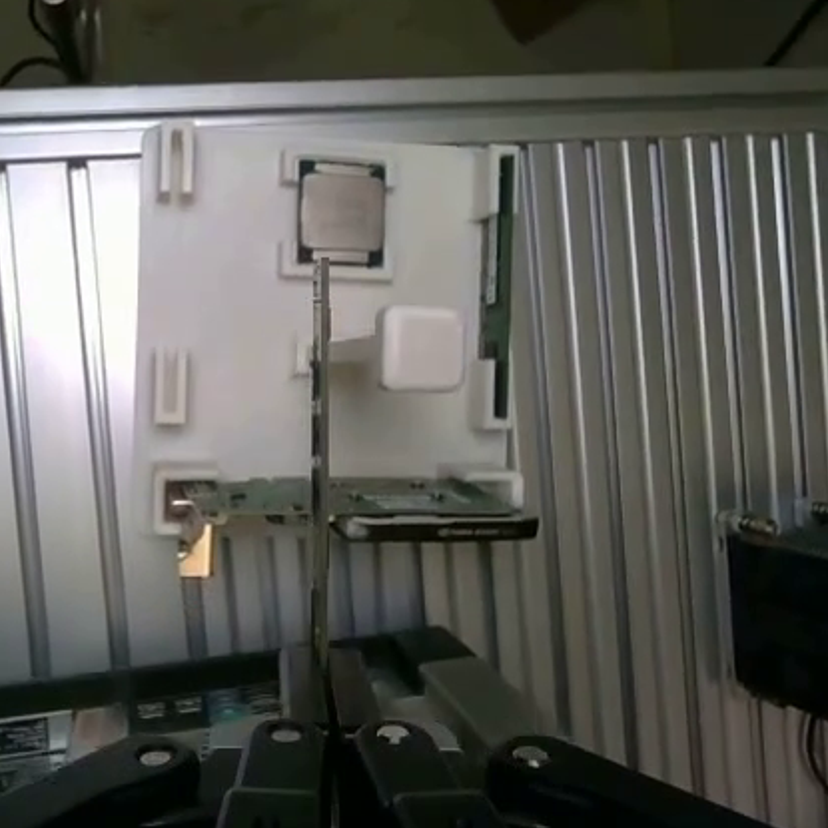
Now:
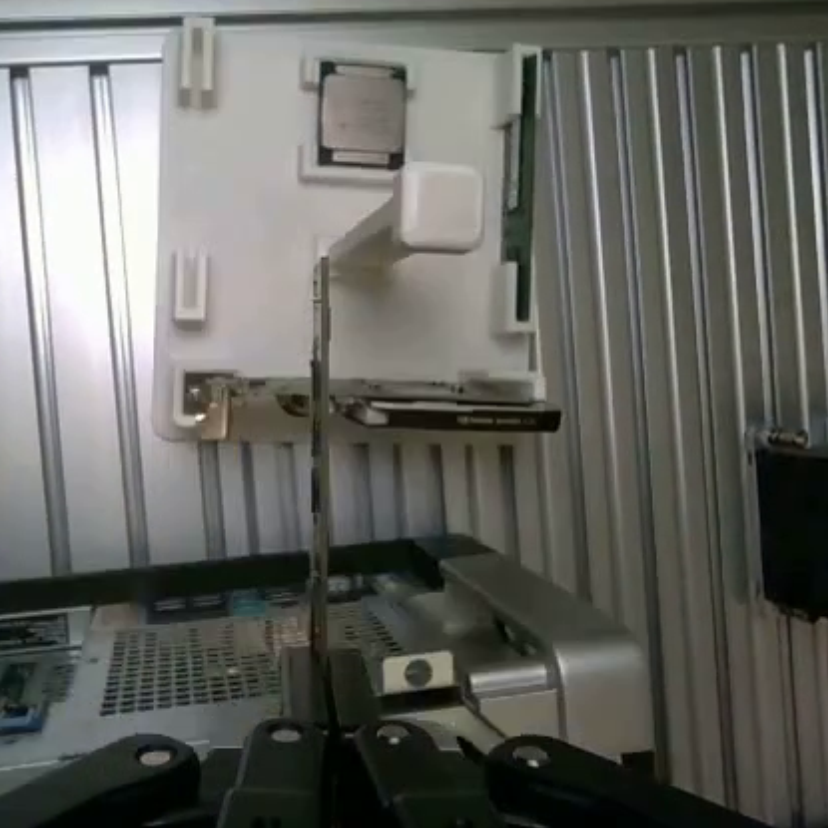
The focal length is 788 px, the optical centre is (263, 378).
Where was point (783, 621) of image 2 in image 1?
[754, 702]
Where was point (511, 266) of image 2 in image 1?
[489, 363]
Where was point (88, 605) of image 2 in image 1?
[69, 709]
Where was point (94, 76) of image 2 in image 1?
[72, 171]
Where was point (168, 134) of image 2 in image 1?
[147, 232]
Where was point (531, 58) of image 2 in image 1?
[508, 158]
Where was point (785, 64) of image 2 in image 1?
[753, 154]
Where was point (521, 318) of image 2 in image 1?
[499, 415]
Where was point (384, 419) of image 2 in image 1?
[365, 532]
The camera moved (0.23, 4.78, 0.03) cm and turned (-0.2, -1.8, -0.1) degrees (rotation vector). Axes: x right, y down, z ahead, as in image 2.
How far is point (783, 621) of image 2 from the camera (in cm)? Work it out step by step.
In image 1: (754, 702)
Lens distortion: small
With the camera's turn undone = (754, 702) rotated by (0.2, 1.8, 0.1) degrees = (788, 706)
Shift in y = 706 - 621 = 85 px
Pixels from centre = 706 - 378 = 328 px
Depth = (focal length * move down - pixels from centre * move ahead) / shift = (788 * 4.78 - 328 * 0.03) / 85 = (3766.64 - 9.84) / 85 = 3756.8 / 85 = 44.2 cm
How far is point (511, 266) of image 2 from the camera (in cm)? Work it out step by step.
In image 1: (489, 363)
Lens distortion: small
With the camera's turn undone = (489, 363) rotated by (0.2, 1.8, 0.1) degrees = (516, 361)
Shift in y = 361 - 266 = 95 px
Pixels from centre = 361 - 378 = -17 px
Depth = (focal length * move down - pixels from centre * move ahead) / shift = (788 * 4.78 - (-17) * 0.03) / 95 = (3766.64 - (-0.51)) / 95 = 3767.15 / 95 = 39.7 cm
